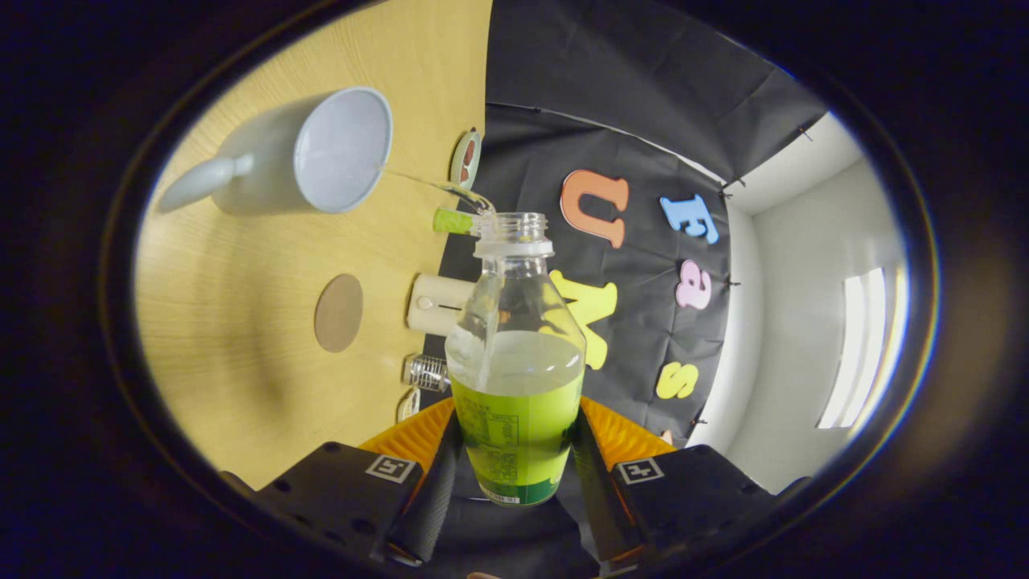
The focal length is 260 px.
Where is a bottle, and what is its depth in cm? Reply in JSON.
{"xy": [516, 342], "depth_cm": 9.6}
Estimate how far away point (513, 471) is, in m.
0.10
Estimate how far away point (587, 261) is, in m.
0.89
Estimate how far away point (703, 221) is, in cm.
101.0
